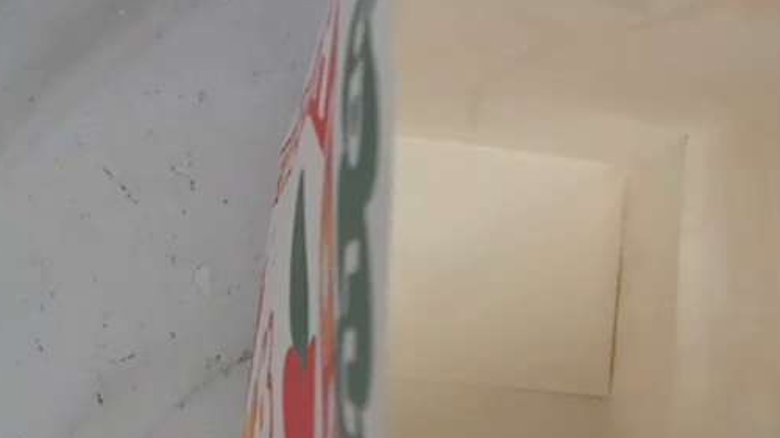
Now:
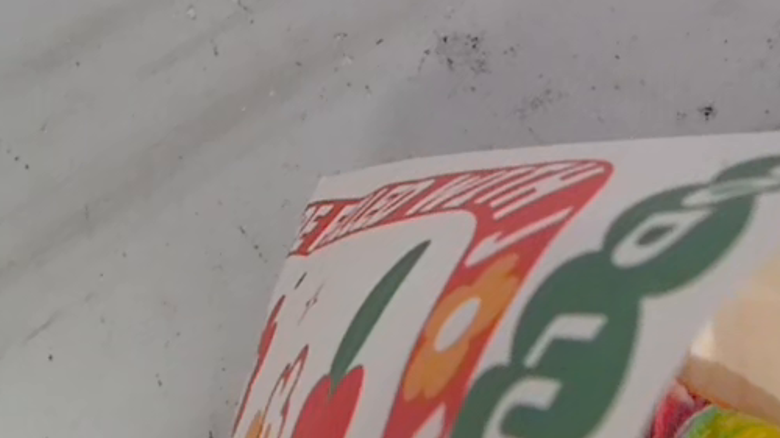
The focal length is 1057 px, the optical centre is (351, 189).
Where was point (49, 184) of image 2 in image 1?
out of view
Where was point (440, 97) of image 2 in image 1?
out of view
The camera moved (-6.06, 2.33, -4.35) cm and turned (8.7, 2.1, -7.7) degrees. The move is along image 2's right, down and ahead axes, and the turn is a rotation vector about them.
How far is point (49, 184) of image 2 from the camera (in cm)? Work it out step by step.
In image 1: out of view, so can't triangulate
Depth ≈ 43.3 cm
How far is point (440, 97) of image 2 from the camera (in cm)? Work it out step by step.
In image 1: out of view, so can't triangulate
Depth ≈ 42.3 cm
